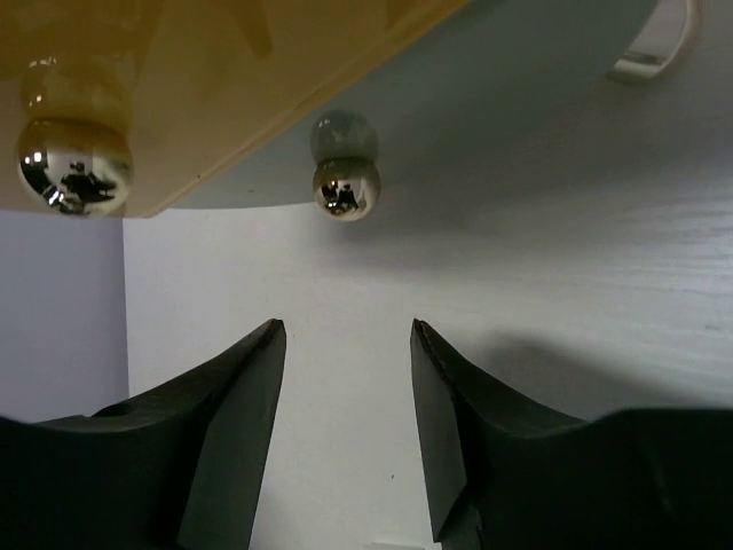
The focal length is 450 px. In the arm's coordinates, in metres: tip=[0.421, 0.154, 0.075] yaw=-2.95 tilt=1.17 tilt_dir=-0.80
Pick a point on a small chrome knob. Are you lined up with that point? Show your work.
Small chrome knob: pixel (346, 183)
Spot straight below the gripper: (466, 322)
Gap right in the picture: about 0.003 m
Gap up in the picture: about 0.047 m
Picture right, in the arm's axes = (cos(yaw), sin(yaw)) = (cos(-2.95), sin(-2.95)) = (-0.982, -0.190)
Picture up, in the arm's axes = (-sin(yaw), cos(yaw)) = (0.190, -0.982)
Move = gap right * picture right + gap up * picture up = 0.003 * (-0.982, -0.190) + 0.047 * (0.190, -0.982) = (0.006, -0.047) m
New position = tip + move = (0.421, 0.154) + (0.006, -0.047) = (0.427, 0.107) m
Distance to move = sqrt(0.006^2 + (-0.047)^2) = 0.047 m
Lined up (within 0.02 m)? 0.047 >= 0.02, so no
